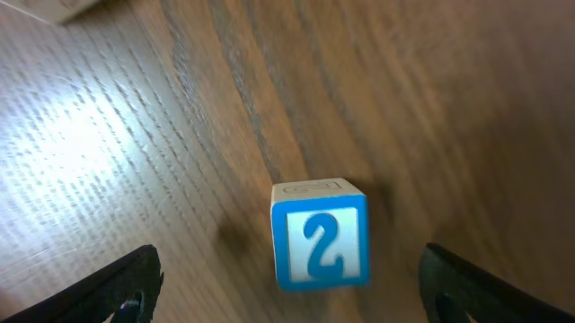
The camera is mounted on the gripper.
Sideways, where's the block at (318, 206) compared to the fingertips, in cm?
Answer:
Probably 1.0 cm to the right.
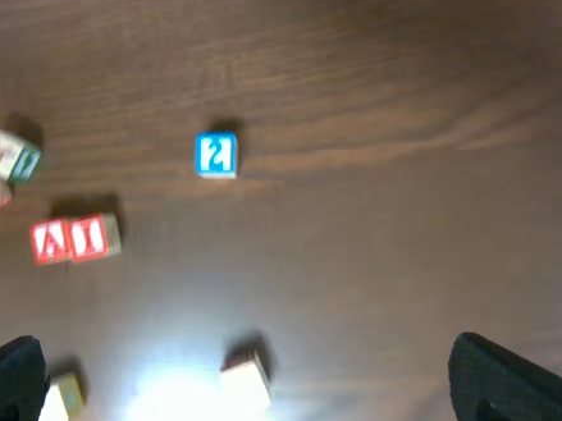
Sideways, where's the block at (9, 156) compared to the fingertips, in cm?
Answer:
Probably 18.5 cm to the left.
